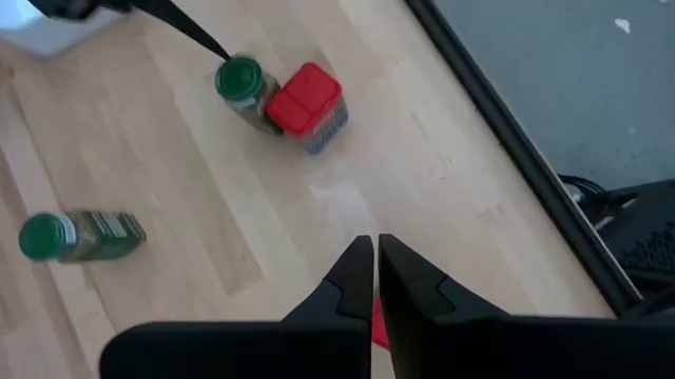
Operator: To turn away from the jar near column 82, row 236, should the wrist camera pan right or left?
Robot: right
Operator: If the jar were pushed a little toward the right edge of the frame, would it get farther from the centre?
Robot: no
